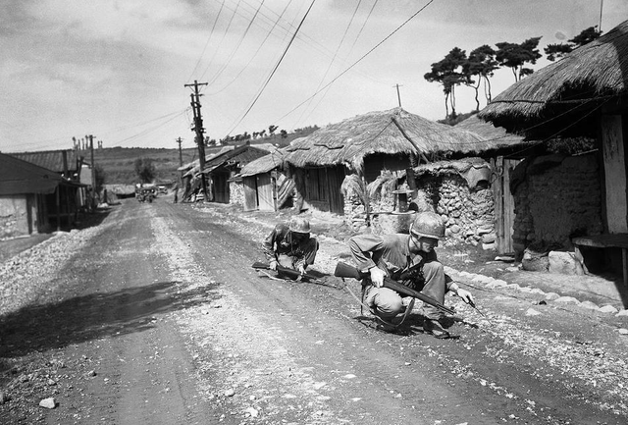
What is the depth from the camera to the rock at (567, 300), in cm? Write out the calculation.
Opposite edges: (554, 300), (580, 303)
Physical size parallel to the image plane ≈ 37.4 cm
Size in the image = √((580 - 554)² + (303 - 300)²) = 26 px
Focal length ≈ 550 px
Distance = focal length · physical size / size in the image = 550 · 37.4 / 26 = 791.2 cm
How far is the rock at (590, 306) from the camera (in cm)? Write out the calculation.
Opposite edges: (580, 303), (599, 308)
Physical size parallel to the image plane ≈ 26.6 cm
Size in the image = √((599 - 580)² + (308 - 303)²) = 20 px
Distance = focal length · physical size / size in the image = 550 · 26.6 / 20 = 731.5 cm
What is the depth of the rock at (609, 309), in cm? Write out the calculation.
Opposite edges: (598, 309), (618, 311)
Physical size parallel to the image plane ≈ 26.8 cm
Size in the image = √((618 - 598)² + (311 - 309)²) = 20 px
Distance = focal length · physical size / size in the image = 550 · 26.8 / 20 = 737.0 cm
